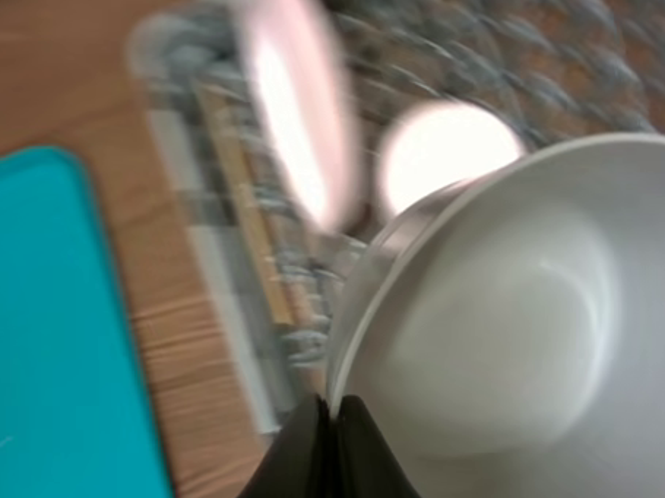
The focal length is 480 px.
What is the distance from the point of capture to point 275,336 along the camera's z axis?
0.407m

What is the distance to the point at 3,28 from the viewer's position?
0.506m

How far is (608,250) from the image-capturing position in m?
0.132

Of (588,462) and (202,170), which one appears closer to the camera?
(588,462)

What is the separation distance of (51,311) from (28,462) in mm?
155

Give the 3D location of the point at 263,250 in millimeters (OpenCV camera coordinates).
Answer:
(-63, 1, 433)

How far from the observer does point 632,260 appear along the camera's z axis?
0.427 ft

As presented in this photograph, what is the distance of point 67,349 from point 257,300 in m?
0.226

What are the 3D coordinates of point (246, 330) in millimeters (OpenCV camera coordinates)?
(-64, 61, 355)

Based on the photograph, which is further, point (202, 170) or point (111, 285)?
point (111, 285)

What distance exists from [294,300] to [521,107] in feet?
0.857

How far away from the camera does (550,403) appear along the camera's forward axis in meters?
0.142

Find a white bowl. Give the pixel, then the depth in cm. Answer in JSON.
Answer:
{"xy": [567, 307], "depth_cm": 13.8}

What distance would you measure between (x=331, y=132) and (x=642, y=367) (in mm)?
177

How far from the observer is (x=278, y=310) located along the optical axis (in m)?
0.431

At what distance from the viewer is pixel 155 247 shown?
470 millimetres

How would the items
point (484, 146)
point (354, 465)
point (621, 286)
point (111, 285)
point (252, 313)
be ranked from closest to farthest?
point (354, 465), point (621, 286), point (484, 146), point (252, 313), point (111, 285)

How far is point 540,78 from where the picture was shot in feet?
1.327
